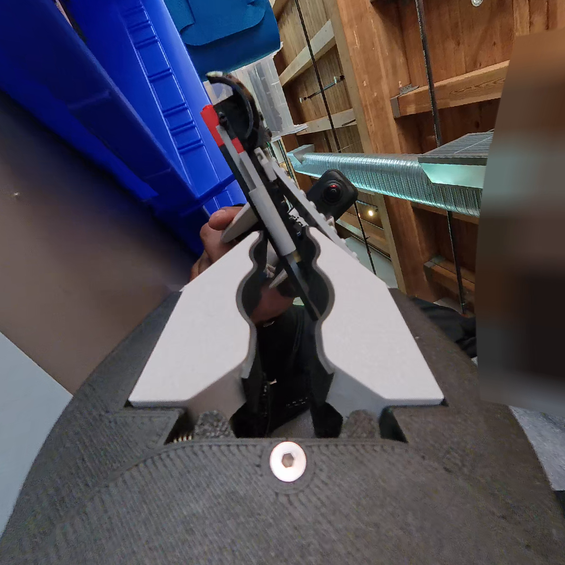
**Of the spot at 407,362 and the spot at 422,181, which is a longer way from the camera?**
the spot at 422,181

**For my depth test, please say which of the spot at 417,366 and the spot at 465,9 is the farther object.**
the spot at 465,9

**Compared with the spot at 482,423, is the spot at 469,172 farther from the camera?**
yes

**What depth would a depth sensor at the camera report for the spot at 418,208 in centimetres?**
approximately 410 centimetres

